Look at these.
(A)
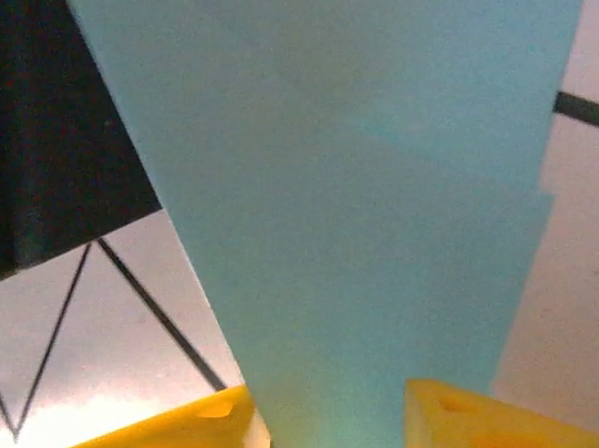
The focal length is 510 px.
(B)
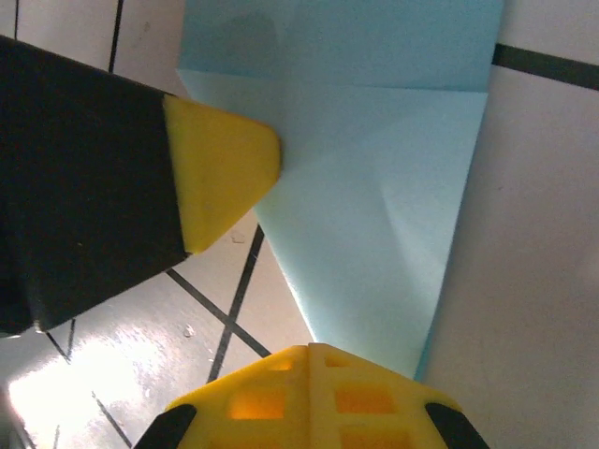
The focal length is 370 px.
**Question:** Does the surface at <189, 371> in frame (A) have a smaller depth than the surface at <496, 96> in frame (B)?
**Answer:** no

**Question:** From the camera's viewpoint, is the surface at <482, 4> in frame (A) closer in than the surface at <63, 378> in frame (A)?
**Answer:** yes

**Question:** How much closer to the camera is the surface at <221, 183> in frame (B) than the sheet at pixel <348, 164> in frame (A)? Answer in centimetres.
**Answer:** 2.5

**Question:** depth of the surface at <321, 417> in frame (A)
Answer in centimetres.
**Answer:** 10.8

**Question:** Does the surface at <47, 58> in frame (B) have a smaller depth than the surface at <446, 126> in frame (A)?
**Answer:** yes

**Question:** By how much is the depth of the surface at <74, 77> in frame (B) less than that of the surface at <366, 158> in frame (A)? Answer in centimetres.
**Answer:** 4.6

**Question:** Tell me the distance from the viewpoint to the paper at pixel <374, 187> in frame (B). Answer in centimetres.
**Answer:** 9.4

